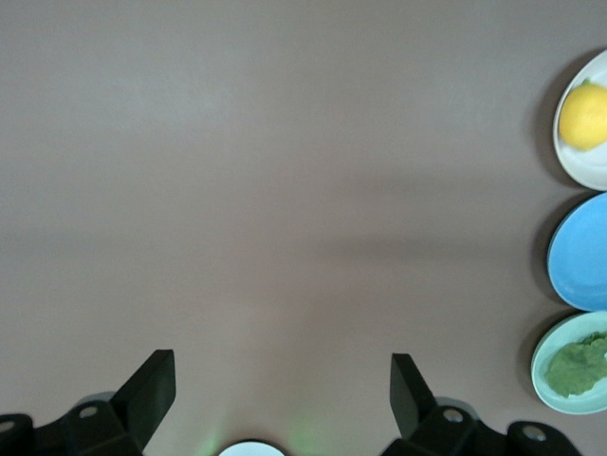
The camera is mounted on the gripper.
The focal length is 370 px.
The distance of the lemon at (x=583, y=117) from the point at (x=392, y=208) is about 269 millimeters.
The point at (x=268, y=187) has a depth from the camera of 534 millimeters.
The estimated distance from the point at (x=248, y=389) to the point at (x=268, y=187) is 348 millimeters.
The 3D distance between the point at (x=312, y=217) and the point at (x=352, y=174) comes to 85 millimeters.
